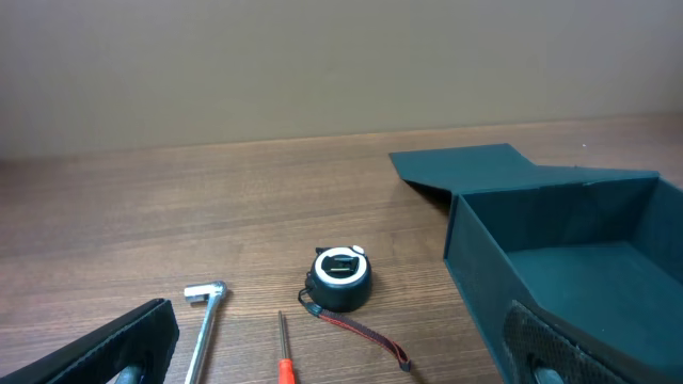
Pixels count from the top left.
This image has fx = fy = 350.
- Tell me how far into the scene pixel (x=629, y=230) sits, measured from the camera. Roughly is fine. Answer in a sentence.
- The distance from the camera to pixel (x=629, y=230) is 347 mm.
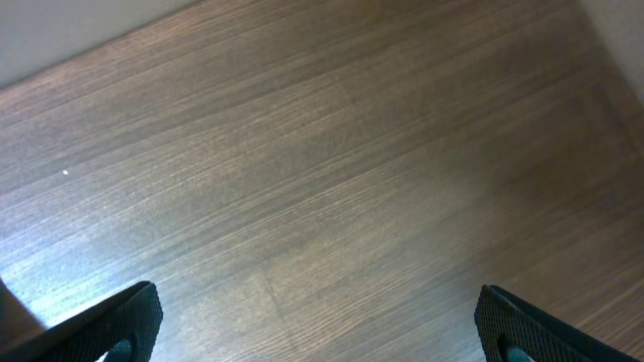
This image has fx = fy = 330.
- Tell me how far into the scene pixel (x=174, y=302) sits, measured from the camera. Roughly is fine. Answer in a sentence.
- The distance from the camera to pixel (x=174, y=302) is 327 mm.
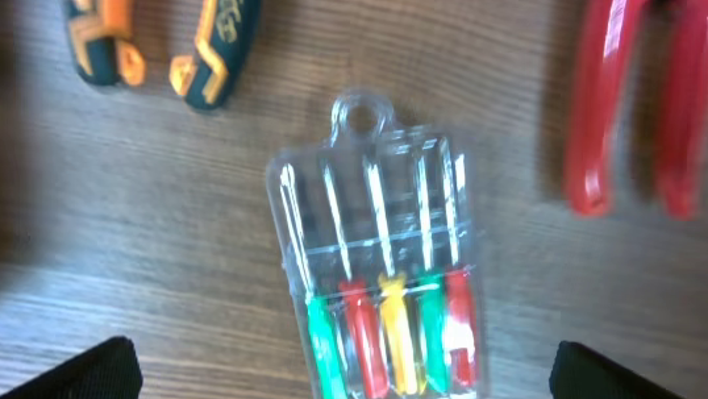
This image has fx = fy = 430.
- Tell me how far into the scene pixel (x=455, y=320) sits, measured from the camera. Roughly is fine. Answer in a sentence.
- The distance from the camera to pixel (x=455, y=320) is 178 mm.
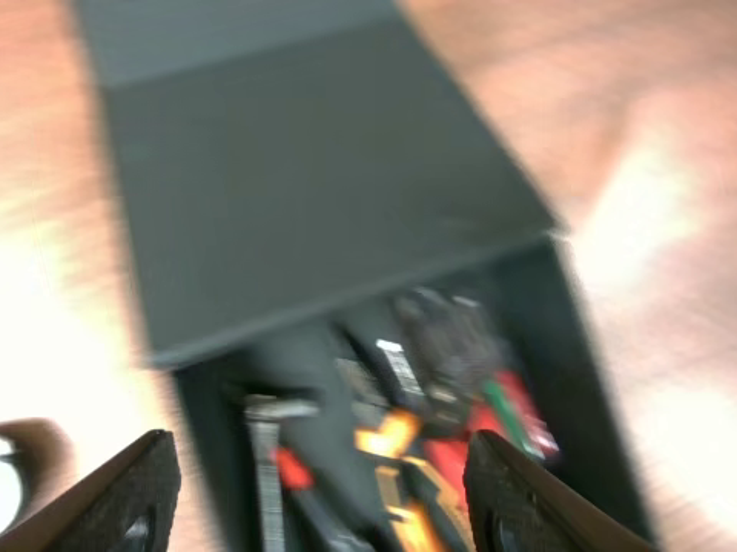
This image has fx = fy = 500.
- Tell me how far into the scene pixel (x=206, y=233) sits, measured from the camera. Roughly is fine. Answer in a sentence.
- The distance from the camera to pixel (x=206, y=233) is 227 mm.
